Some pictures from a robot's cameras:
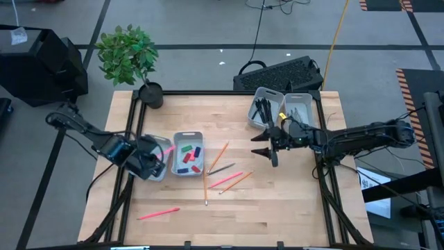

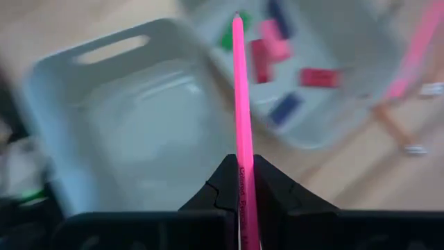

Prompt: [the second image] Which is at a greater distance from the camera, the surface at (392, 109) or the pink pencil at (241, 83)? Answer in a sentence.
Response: Of the surface at (392, 109) and the pink pencil at (241, 83), the camera is farther from the surface at (392, 109).

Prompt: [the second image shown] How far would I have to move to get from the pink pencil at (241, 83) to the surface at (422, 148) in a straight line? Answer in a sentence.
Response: Measured point to point, the pink pencil at (241, 83) and the surface at (422, 148) are 319mm apart.

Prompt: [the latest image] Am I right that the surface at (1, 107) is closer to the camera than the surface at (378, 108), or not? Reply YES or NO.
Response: YES.

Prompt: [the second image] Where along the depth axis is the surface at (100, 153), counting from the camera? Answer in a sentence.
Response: The camera sees the surface at (100, 153) at a depth of 239mm.

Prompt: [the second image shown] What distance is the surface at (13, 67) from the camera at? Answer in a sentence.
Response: Looking through the camera, the surface at (13, 67) is about 231mm away.

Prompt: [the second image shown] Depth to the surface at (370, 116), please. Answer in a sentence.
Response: Along the camera's viewing axis, the surface at (370, 116) is 286mm out.

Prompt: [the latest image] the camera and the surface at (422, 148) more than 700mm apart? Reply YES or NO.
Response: NO.

